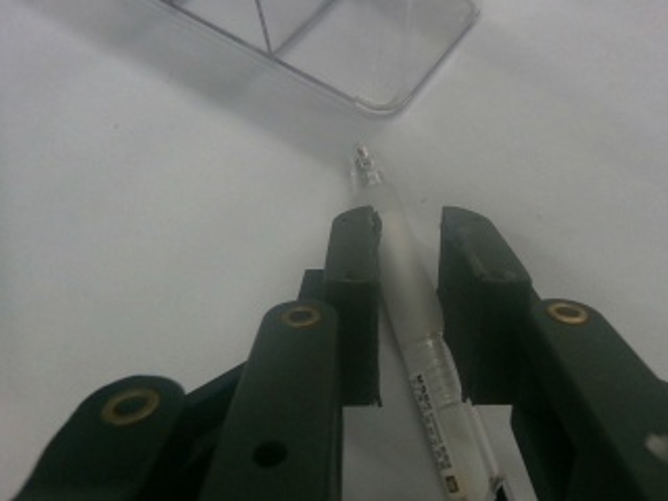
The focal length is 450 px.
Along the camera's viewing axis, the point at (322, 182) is 12 cm out.
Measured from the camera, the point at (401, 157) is 13 cm away.
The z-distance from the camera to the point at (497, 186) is 12 cm.
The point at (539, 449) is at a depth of 7 cm.
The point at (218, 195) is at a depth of 12 cm.
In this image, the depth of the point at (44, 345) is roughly 11 cm.
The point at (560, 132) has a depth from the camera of 13 cm.
